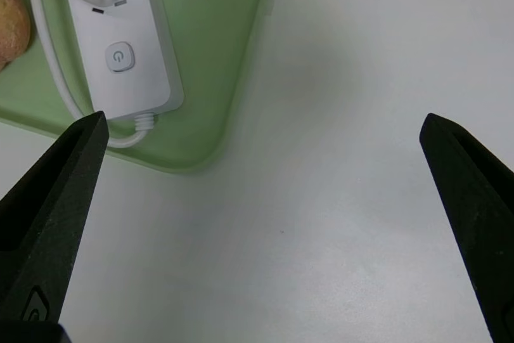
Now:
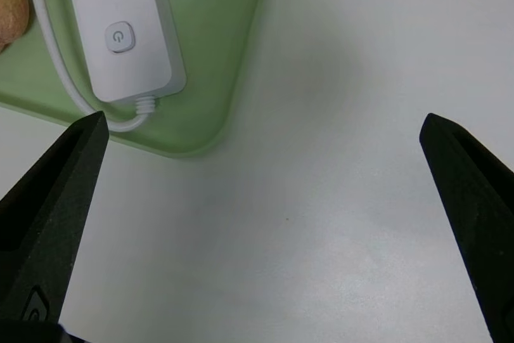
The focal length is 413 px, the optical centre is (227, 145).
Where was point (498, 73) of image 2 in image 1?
[485, 91]
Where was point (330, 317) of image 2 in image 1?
[325, 328]
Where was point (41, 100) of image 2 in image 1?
[42, 116]
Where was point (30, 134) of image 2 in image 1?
[30, 149]
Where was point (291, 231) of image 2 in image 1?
[286, 243]
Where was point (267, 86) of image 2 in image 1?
[262, 103]
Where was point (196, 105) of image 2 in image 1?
[193, 121]
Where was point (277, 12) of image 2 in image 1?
[272, 31]
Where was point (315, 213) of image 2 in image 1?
[310, 227]
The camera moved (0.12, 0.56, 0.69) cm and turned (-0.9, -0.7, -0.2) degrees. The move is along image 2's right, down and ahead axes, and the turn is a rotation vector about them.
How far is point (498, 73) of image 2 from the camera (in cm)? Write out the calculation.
Same point in image 1: (485, 91)
Lens distortion: small
Without the rotation = (485, 91) rotated by (0.9, 0.7, 0.2) degrees = (493, 85)
Parallax in y = 85 - 73 = 12 px
Pixels from centre = 85 - 145 = -60 px
Depth = (focal length * move down - pixels from centre * move ahead) / parallax = (413 * 0.56 - (-60) * 0.69) / 12 = (231.28 - (-41.4)) / 12 = 272.68 / 12 = 22.7 cm
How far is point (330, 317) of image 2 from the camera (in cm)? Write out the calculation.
Same point in image 1: (325, 328)
Lens distortion: small
Without the rotation = (325, 328) rotated by (0.9, 0.7, 0.2) degrees = (329, 321)
Parallax in y = 321 - 317 = 4 px, too small to triangulate
Depth by eye ~ 24.9 cm
